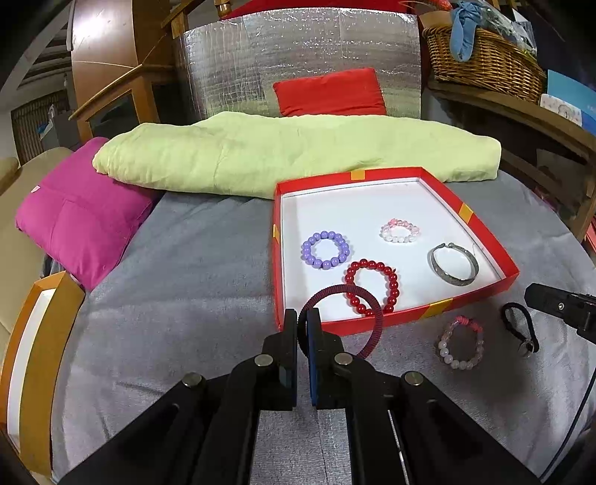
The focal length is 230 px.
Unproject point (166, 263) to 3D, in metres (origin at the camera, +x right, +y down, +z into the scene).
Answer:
(-0.188, 0.010, 0.290)

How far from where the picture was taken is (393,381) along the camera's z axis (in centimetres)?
7.0

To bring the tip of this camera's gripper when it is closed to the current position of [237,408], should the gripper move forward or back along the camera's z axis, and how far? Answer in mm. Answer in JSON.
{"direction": "back", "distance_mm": 77}

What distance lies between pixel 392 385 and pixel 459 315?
6.21 inches

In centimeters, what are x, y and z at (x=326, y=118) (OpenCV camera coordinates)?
(8.0, -37.5, 54.0)

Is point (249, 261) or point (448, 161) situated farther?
point (448, 161)

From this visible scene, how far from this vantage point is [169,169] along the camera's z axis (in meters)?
0.326

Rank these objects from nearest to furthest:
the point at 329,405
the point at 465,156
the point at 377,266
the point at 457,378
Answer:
the point at 329,405
the point at 457,378
the point at 377,266
the point at 465,156

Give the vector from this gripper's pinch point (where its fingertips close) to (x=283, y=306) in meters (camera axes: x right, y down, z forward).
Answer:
(-0.013, 0.012, 0.079)

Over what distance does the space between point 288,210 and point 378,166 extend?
186mm

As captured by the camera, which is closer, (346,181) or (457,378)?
(457,378)

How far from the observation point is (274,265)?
22.3 centimetres

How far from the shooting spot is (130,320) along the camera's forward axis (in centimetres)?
21.9

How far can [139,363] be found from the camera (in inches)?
6.96

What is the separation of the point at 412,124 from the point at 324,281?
0.437 metres

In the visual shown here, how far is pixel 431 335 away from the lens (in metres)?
0.169

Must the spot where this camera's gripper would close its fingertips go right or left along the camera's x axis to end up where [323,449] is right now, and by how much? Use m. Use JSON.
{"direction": "right", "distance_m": 0.019}

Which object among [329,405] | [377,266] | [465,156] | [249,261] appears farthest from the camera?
[465,156]

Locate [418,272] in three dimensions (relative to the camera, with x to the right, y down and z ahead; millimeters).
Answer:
(128, 17, 219)

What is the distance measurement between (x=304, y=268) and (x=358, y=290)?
0.124 m

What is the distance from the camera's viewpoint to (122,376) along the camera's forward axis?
163 millimetres

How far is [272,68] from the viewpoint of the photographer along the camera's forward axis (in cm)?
66.8

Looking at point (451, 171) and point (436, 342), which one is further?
point (451, 171)

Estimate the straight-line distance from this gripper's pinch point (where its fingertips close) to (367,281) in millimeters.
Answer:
114

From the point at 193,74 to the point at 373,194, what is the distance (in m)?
0.894

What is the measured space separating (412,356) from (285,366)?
137 mm

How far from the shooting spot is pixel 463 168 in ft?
1.146
